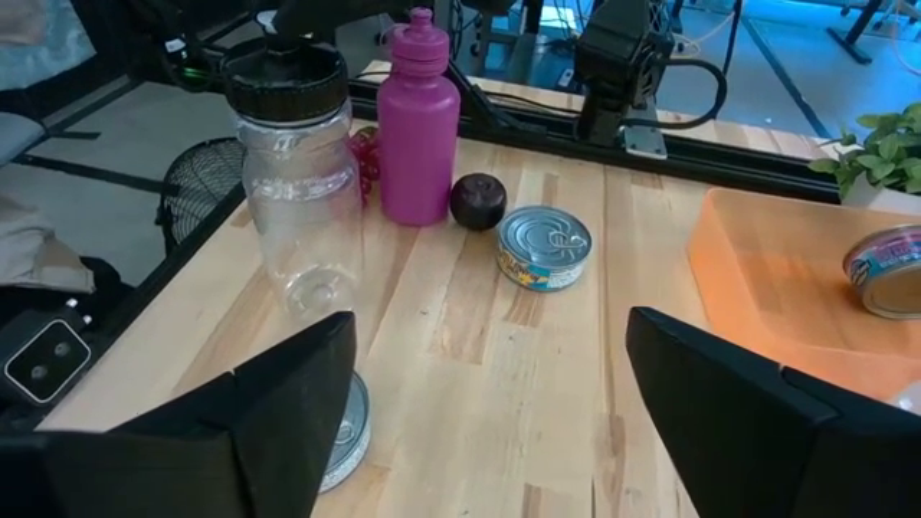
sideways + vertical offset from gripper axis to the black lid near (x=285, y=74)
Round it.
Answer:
left by 10 centimeters, then up by 6 centimeters
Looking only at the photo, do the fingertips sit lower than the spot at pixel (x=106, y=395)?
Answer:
no
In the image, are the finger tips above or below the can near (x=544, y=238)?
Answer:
below
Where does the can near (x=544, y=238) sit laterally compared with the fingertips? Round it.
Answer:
right by 7 centimeters
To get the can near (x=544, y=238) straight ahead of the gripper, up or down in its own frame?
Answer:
down
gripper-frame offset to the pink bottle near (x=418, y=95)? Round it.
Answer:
left by 4 centimeters, then up by 4 centimeters, then forward by 31 centimeters
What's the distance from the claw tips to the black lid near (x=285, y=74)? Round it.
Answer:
20 centimeters
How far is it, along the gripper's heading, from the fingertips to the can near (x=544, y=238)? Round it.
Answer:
31 centimeters
